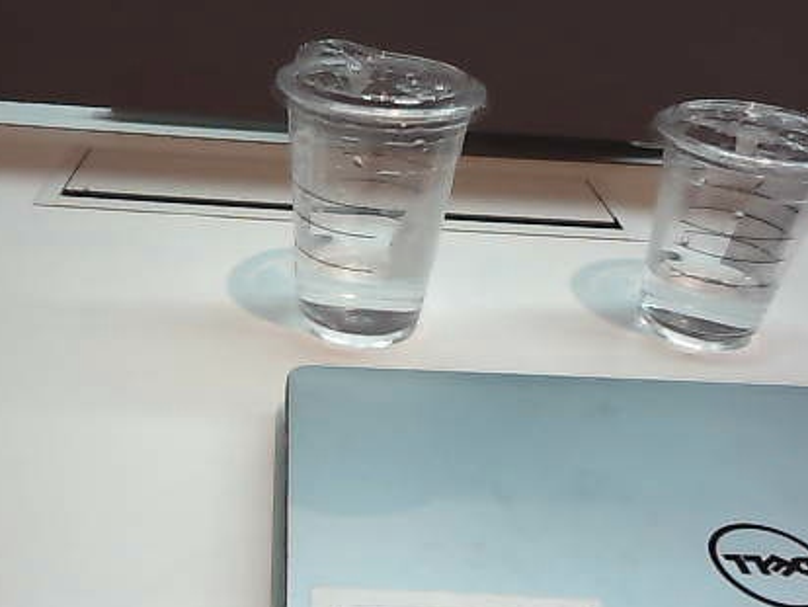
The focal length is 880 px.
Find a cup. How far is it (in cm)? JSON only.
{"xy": [379, 118], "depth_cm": 37.0}
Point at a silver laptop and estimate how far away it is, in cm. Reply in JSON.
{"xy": [738, 522], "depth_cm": 31.5}
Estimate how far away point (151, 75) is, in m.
0.674
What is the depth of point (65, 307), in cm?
46.0
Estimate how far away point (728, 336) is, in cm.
46.1
